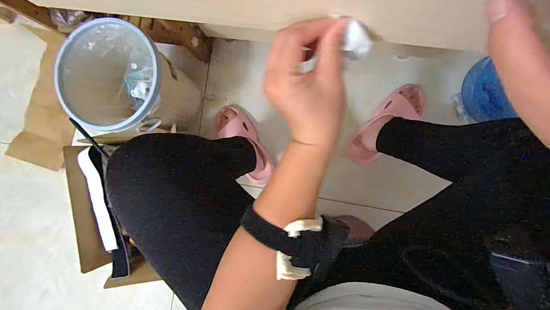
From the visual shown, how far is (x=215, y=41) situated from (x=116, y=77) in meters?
0.295

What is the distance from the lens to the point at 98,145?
607 mm

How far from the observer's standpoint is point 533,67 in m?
0.125

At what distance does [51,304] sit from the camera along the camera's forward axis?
2.760ft

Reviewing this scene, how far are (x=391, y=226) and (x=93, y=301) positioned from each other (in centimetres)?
95.0

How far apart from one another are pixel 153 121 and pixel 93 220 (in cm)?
31.5

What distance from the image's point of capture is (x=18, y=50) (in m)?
0.891

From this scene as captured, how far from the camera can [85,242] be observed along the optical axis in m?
0.623

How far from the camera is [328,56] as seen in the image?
219 mm

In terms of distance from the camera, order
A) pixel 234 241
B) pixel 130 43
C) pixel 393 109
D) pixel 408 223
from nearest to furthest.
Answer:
pixel 234 241 → pixel 408 223 → pixel 130 43 → pixel 393 109

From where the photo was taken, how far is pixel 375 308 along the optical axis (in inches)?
10.41

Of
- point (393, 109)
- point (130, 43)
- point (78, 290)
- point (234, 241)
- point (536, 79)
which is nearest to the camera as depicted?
point (536, 79)

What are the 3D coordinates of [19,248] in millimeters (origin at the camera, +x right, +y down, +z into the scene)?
(-888, 325, 872)

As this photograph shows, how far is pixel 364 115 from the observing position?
28.09 inches

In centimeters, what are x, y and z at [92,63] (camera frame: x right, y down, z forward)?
(-43.0, -21.6, 59.1)

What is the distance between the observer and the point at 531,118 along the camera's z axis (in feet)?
0.441

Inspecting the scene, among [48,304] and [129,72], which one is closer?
[129,72]

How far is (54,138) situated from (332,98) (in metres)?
1.060

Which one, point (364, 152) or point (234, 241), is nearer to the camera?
point (234, 241)

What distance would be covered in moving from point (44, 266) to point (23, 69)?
27.05 inches

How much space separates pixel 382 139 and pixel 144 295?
868 mm

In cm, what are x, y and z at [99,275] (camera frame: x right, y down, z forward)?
(-57.7, 39.5, 82.4)

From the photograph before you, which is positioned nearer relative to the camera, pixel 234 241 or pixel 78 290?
pixel 234 241
